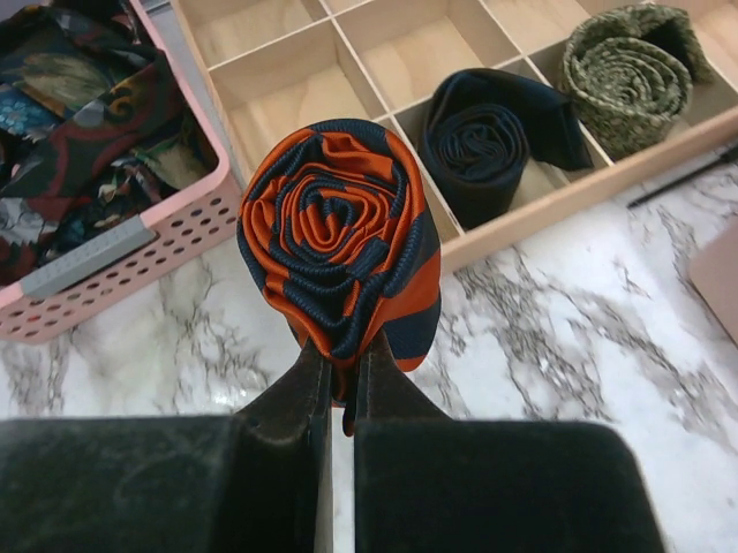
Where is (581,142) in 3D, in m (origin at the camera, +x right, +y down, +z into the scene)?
(0.140, -0.091, 0.300)

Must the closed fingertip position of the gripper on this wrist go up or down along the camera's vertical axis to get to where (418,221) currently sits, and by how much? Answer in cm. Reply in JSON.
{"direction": "up", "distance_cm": 3.5}

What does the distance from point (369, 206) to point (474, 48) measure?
0.319 meters

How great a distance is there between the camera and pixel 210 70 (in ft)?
1.155

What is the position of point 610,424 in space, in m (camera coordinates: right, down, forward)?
(0.153, 0.094, 0.289)

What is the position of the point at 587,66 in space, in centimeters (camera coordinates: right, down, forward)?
(15.3, -15.2, 31.9)

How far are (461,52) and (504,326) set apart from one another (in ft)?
0.804

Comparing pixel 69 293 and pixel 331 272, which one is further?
pixel 69 293

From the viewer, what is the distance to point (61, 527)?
3.0 centimetres

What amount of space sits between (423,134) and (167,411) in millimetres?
260

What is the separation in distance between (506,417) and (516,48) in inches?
10.48

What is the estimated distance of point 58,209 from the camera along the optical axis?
26.9cm

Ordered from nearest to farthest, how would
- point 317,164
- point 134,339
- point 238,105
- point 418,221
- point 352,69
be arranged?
1. point 418,221
2. point 317,164
3. point 134,339
4. point 352,69
5. point 238,105

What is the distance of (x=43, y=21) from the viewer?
0.327m

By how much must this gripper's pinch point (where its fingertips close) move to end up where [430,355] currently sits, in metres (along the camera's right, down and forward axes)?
(0.047, 0.033, 0.165)

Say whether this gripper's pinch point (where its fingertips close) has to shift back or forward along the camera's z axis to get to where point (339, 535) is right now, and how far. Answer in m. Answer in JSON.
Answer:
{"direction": "back", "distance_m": 0.055}

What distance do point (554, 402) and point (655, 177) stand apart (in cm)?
19.0

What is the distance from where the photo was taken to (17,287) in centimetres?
26.5

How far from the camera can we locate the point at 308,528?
6.3 cm

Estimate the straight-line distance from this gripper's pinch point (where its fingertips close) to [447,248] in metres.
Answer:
0.153

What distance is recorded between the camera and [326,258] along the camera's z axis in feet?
0.440

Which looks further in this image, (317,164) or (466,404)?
(466,404)

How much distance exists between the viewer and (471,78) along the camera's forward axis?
309 millimetres

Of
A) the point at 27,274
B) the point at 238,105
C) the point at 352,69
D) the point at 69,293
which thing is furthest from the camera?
the point at 238,105

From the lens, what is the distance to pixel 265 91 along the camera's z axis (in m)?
0.393

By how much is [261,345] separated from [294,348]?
25mm
